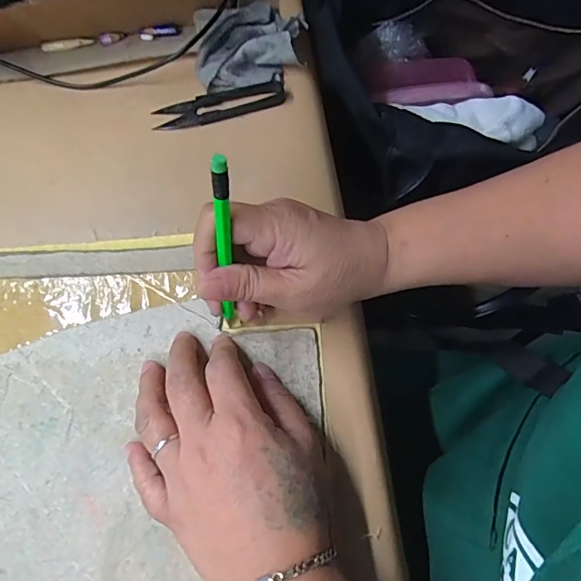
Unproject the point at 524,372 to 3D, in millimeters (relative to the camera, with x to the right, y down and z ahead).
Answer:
(155, 55, 306)

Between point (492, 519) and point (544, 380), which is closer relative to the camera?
point (492, 519)

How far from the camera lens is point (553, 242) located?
0.815 feet

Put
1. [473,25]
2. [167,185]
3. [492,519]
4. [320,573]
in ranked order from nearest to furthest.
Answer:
[320,573], [492,519], [167,185], [473,25]

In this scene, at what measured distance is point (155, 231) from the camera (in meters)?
0.309

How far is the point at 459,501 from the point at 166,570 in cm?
15.8

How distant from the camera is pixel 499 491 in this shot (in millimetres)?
237

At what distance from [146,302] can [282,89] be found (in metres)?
0.184

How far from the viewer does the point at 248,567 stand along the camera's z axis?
19.7 centimetres

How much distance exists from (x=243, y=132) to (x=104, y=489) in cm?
24.7

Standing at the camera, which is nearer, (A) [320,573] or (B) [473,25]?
(A) [320,573]

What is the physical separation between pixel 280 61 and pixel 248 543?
315mm

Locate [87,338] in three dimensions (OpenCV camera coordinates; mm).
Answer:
(-124, 30, 281)

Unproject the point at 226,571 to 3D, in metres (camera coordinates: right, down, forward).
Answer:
(-0.028, 0.123, 0.202)

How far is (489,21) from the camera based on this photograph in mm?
459

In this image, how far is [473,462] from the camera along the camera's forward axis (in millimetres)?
264

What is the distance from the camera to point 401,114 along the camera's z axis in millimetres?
370

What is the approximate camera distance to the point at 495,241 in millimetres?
252

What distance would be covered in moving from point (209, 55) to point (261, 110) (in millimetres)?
61

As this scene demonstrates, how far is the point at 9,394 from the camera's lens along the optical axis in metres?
0.268

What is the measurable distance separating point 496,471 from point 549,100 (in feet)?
1.478

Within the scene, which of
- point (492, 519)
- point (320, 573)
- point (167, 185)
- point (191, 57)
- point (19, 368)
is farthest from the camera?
point (191, 57)

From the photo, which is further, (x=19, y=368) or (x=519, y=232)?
(x=19, y=368)
